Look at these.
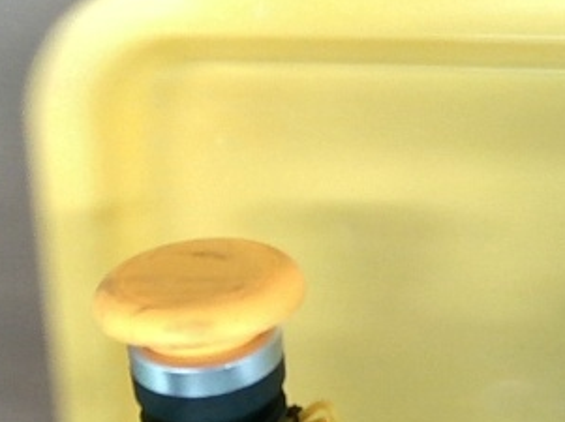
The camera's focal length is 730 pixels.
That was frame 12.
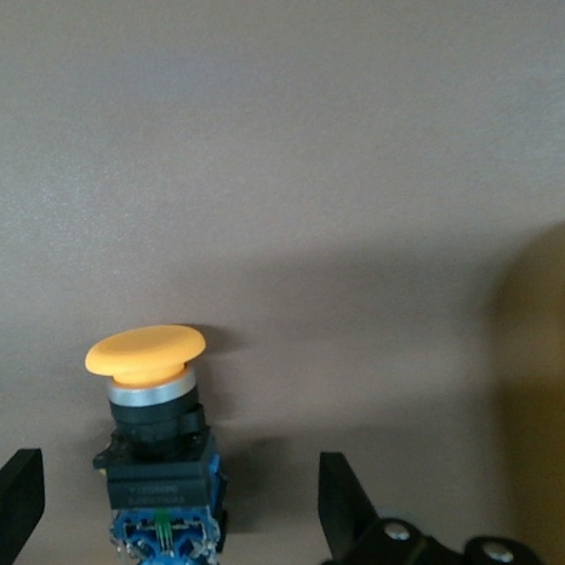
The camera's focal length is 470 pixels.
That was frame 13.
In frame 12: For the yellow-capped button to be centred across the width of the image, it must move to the right.
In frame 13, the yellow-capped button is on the left.
